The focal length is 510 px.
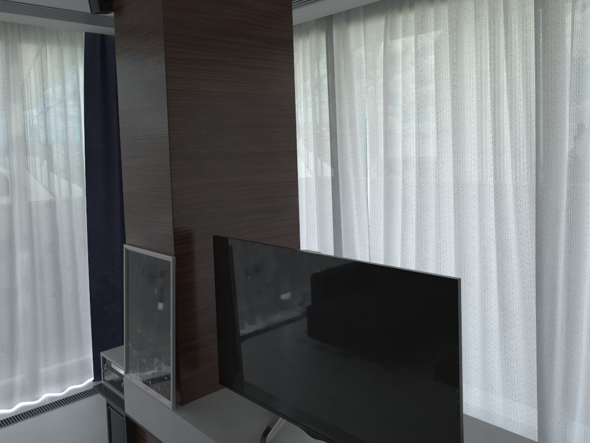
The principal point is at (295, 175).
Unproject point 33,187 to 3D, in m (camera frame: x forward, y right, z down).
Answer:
(3.49, -1.79, 0.08)

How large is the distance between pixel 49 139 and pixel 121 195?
27.0 inches

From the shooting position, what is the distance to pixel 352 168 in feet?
11.3

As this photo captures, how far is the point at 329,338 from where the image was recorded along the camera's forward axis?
1.84 metres

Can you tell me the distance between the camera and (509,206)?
273 centimetres

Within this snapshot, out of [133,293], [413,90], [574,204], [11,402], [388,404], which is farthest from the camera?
[11,402]

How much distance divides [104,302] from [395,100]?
2.57m

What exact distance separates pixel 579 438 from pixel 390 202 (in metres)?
1.55

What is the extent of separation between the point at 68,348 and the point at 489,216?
3.02 meters

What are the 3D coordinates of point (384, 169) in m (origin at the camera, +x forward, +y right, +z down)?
(3.21, 0.56, -0.04)

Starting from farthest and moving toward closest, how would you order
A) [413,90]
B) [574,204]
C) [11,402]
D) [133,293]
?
[11,402], [413,90], [133,293], [574,204]

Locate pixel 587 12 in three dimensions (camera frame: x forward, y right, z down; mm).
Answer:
(2340, 1347, -752)

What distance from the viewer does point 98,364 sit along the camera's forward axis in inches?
150

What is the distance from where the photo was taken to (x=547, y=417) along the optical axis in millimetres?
2611

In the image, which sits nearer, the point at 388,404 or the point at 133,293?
the point at 388,404

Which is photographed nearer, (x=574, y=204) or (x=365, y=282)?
(x=365, y=282)

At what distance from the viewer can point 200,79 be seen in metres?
2.40

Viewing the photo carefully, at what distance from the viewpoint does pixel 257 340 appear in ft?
7.07

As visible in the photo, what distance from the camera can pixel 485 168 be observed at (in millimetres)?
2794

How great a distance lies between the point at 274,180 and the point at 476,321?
1.42m

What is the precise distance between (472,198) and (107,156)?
8.49ft

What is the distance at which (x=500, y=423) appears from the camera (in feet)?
9.32

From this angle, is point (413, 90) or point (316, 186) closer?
point (413, 90)
